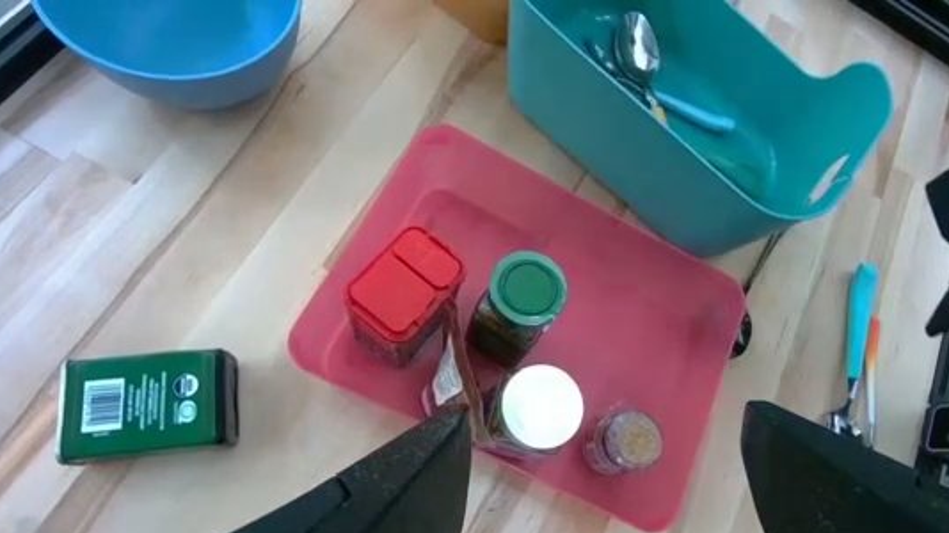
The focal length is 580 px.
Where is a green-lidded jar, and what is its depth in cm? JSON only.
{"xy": [519, 308], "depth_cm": 31.6}
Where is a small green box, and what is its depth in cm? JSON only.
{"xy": [148, 402], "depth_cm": 32.5}
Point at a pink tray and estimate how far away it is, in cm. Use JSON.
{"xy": [642, 334], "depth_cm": 45.1}
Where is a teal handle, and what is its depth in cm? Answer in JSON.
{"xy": [862, 290], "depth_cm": 50.7}
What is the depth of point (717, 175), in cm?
35.5
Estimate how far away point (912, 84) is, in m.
0.619
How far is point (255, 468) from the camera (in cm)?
35.7
